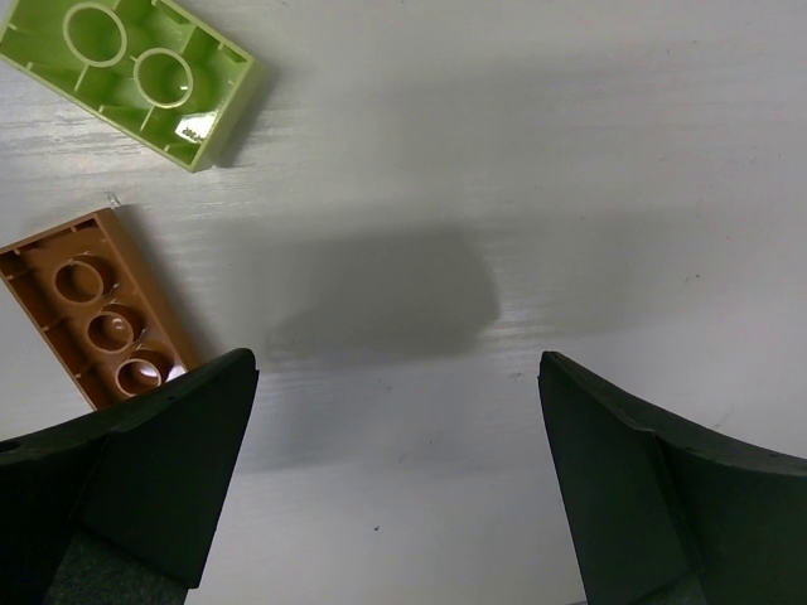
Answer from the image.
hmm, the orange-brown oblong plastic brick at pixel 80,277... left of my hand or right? left
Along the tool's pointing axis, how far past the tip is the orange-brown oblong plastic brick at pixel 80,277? 1.1 cm
